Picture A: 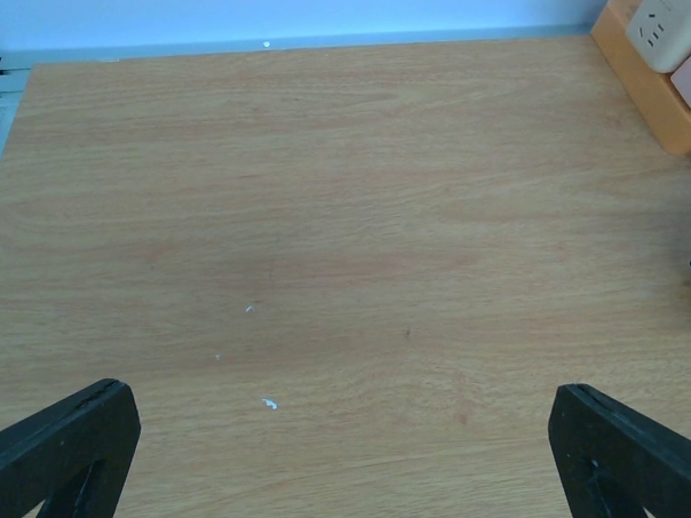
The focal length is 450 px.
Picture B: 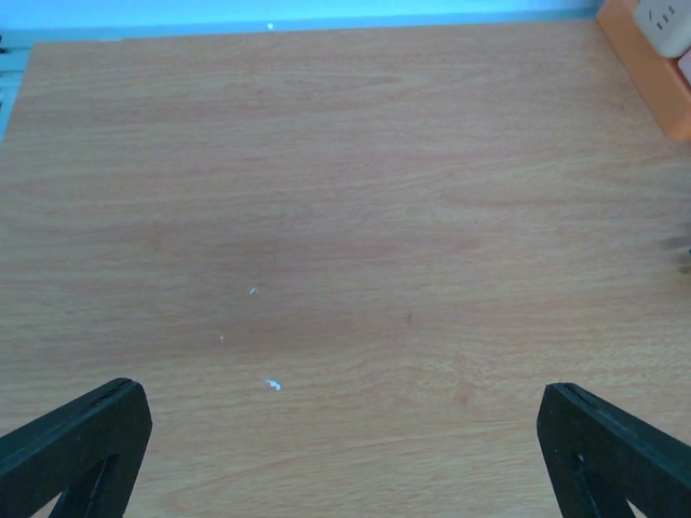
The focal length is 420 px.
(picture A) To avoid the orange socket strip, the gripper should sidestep left.
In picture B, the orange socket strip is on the right.
